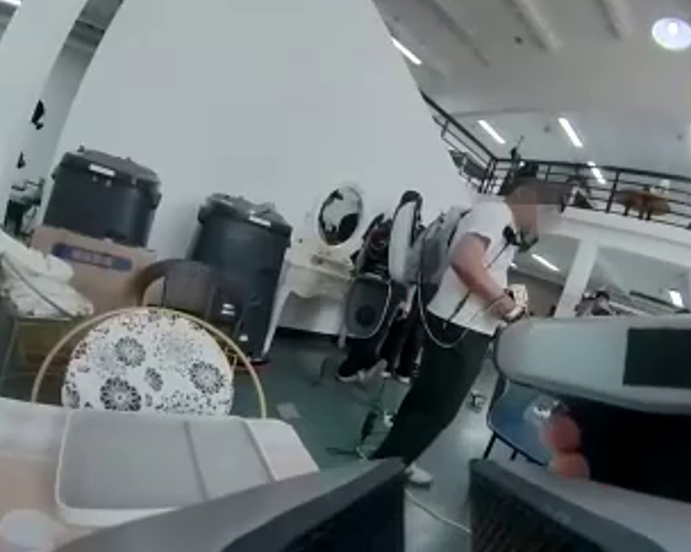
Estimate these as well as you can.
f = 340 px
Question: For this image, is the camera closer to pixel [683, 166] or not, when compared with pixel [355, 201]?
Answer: no

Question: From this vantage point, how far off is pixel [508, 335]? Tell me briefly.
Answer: The camera is 0.12 m from pixel [508, 335].

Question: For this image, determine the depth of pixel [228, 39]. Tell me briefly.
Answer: 2.32 m from the camera.

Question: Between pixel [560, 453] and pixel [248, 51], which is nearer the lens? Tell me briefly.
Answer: Pixel [560, 453] is closest.

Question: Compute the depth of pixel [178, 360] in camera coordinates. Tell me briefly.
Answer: 0.85 m, roughly.

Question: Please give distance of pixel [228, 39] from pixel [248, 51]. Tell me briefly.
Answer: It's about 0.17 m.

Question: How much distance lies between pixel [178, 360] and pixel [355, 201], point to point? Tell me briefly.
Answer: Just about 2.62 m.

